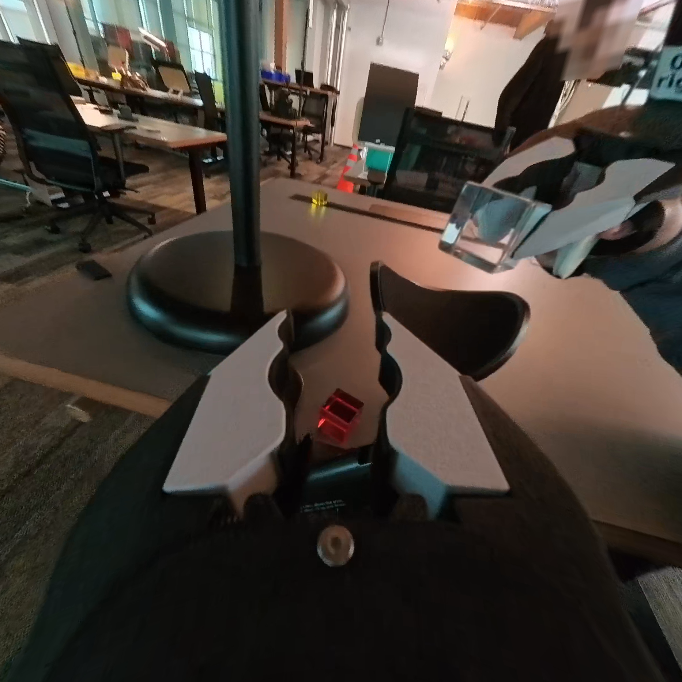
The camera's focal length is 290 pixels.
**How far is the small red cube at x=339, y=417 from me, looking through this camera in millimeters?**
223 mm from the camera.

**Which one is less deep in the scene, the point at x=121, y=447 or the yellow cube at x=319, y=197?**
The nearer one is the yellow cube at x=319, y=197.

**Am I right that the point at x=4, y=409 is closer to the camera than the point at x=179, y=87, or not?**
Yes

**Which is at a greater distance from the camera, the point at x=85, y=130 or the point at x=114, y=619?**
Probably the point at x=85, y=130.

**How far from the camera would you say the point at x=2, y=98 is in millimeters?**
1572 mm.

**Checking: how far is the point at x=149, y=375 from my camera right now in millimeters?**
It's about 236 mm away.

